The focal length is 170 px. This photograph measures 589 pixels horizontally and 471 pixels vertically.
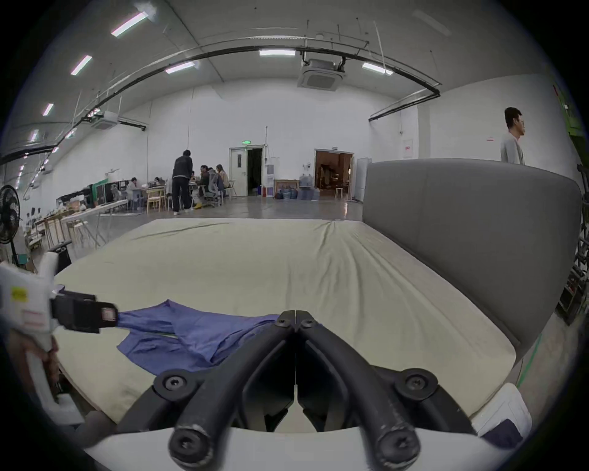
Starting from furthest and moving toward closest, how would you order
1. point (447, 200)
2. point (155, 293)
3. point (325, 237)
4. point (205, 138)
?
point (205, 138) → point (325, 237) → point (447, 200) → point (155, 293)

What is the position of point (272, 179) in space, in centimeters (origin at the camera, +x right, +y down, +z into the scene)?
(-87.6, -220.9, 661.5)

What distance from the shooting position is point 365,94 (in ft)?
18.006

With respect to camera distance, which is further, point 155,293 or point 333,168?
point 333,168

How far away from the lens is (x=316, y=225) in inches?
49.47

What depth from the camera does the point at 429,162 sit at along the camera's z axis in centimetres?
61.6

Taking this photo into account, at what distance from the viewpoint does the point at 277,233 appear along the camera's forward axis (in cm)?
106.7

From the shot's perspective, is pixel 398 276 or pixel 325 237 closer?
pixel 398 276

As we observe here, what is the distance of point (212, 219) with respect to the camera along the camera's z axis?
134.3 cm

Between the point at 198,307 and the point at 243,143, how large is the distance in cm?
706.6

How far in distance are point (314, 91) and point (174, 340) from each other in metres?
8.057

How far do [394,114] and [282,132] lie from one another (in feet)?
17.161

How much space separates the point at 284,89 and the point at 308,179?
3.981 metres

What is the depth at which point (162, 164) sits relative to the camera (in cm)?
590.2

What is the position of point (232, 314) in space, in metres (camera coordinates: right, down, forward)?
(-0.165, 0.208, 0.416)

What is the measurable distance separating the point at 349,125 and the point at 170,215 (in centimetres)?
717.3

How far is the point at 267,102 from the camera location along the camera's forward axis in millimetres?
5534

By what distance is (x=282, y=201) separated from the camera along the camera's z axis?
5.969 meters

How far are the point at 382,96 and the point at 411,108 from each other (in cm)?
146.5

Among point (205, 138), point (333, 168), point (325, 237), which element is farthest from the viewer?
point (333, 168)

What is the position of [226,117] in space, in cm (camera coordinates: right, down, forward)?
(-271.2, -473.3, 562.1)

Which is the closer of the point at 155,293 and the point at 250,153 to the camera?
the point at 155,293

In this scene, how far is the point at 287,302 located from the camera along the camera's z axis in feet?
1.567
